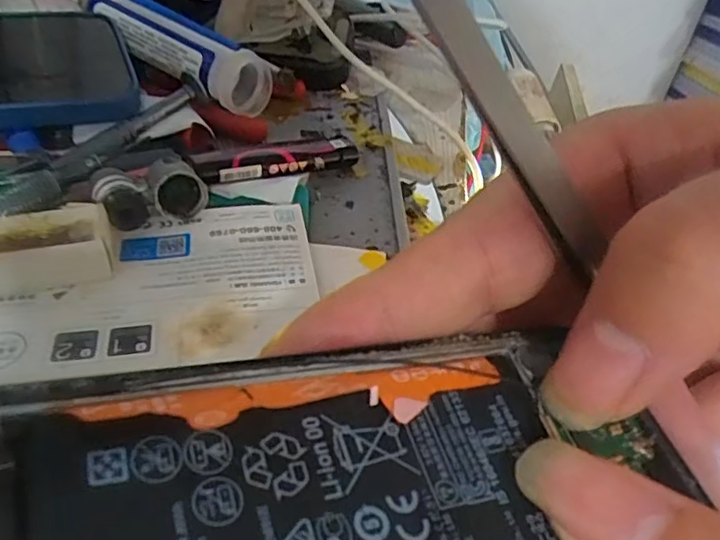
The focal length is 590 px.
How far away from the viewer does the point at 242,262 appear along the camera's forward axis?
0.709 ft

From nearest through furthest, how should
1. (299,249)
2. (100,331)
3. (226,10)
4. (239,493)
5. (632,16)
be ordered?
(239,493)
(100,331)
(299,249)
(226,10)
(632,16)

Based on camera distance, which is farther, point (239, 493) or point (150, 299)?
point (150, 299)

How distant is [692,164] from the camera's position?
119mm

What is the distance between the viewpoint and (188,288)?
0.206 metres

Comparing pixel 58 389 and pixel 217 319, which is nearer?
pixel 58 389

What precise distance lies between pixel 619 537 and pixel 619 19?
3.370ft

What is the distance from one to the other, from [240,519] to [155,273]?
149 millimetres

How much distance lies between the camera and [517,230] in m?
0.115

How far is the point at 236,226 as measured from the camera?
0.230 m

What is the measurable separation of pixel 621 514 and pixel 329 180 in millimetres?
221

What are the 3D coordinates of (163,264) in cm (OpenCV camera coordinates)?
(-7.1, -0.1, 21.4)

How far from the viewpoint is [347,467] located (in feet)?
0.282

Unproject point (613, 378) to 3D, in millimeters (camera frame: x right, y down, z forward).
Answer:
(42, 18, 98)

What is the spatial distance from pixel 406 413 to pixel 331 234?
0.166 metres

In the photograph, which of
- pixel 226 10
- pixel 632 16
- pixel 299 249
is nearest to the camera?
pixel 299 249

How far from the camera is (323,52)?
0.342m

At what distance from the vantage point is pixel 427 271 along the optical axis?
0.363 feet

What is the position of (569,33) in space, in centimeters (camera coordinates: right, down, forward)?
(32.6, -36.6, 96.8)

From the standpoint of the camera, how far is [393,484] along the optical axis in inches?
3.40

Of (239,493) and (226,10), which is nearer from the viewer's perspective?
(239,493)

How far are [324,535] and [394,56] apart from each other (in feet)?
1.248

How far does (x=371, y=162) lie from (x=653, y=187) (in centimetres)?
18.6
